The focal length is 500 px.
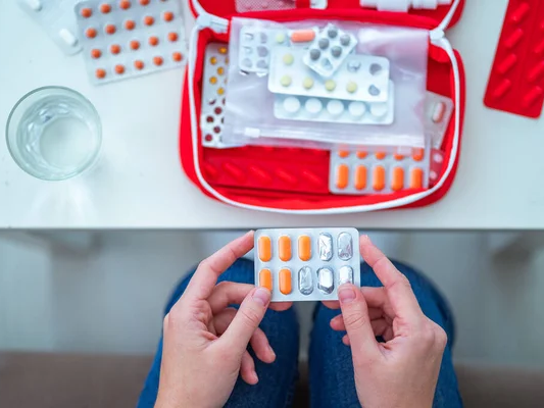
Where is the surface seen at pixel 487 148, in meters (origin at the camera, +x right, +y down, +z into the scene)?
(0.24, -0.06, 0.55)

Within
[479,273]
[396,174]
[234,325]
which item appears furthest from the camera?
[479,273]

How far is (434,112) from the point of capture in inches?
21.6

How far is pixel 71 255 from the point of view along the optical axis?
901mm

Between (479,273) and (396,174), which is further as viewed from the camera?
(479,273)

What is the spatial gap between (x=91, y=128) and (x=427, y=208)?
1.25ft

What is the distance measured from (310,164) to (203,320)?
209mm

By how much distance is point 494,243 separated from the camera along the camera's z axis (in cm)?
88

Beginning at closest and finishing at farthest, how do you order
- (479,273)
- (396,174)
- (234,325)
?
(234,325) < (396,174) < (479,273)

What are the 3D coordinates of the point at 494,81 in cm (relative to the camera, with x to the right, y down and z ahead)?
(25, -14, 55)

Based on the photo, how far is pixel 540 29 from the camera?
55 centimetres

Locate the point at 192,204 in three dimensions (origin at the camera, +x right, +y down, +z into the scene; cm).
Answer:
(-9, 0, 55)

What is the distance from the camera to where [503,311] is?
875 millimetres

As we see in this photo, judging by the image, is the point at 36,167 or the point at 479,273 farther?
the point at 479,273

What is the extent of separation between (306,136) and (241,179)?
0.28ft

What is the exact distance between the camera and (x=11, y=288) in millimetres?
907

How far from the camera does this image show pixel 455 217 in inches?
21.5

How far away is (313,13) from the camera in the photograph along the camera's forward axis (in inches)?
21.1

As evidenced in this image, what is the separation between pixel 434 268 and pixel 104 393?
58 centimetres

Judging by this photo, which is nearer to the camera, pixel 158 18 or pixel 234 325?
pixel 234 325

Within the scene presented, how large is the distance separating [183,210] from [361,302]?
0.23 metres

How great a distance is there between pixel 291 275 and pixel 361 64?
0.24 metres

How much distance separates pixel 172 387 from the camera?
438 millimetres
